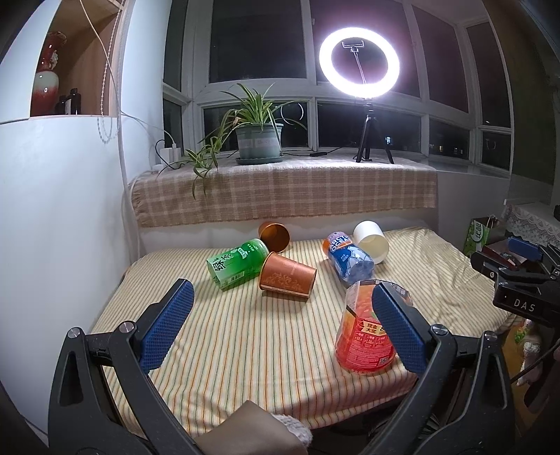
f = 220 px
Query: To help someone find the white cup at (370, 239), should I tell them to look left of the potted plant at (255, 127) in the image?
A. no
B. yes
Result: A
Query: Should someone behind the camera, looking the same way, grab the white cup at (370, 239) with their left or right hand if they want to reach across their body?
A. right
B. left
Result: B
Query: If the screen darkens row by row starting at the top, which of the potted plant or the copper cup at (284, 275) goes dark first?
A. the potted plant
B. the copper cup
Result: A
